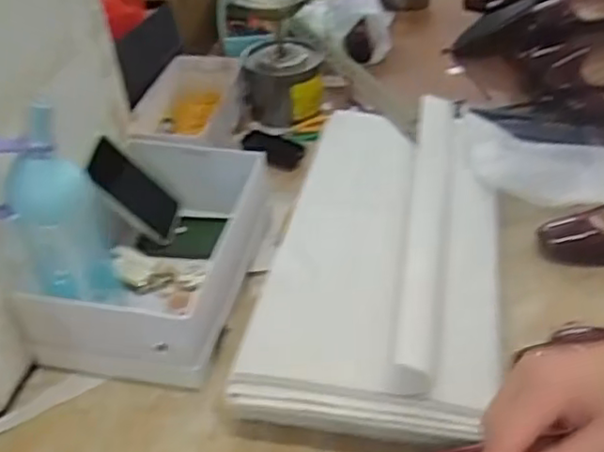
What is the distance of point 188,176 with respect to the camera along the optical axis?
3.007ft

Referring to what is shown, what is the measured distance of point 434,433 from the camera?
0.63 m

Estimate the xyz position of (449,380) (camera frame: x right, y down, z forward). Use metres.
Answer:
(0.191, 0.199, 0.814)

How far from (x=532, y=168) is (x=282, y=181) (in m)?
0.40

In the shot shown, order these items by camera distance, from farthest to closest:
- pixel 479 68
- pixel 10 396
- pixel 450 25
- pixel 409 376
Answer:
pixel 450 25 > pixel 479 68 > pixel 10 396 > pixel 409 376

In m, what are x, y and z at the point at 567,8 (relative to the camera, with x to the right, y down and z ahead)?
(0.492, -0.403, 1.148)

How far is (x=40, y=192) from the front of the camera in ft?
2.09

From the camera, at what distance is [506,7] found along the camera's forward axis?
1311mm

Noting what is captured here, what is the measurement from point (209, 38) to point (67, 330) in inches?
32.22

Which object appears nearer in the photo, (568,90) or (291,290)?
(291,290)

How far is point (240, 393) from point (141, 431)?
12.6 cm

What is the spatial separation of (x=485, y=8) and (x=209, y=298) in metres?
0.93

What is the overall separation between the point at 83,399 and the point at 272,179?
45.6 cm

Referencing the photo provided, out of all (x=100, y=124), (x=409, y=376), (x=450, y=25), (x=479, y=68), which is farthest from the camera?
(x=450, y=25)

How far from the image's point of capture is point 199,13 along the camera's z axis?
1268 millimetres

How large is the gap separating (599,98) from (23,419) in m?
1.04

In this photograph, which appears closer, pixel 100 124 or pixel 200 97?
pixel 100 124

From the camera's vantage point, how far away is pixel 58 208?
26.23 inches

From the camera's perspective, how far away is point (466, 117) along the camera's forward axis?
1.03 meters

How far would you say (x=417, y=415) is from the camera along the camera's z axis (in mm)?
632

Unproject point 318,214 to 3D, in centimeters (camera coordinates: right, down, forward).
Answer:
(2.3, -1.6, 85.5)

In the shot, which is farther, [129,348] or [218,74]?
[218,74]

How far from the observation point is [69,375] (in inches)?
29.35
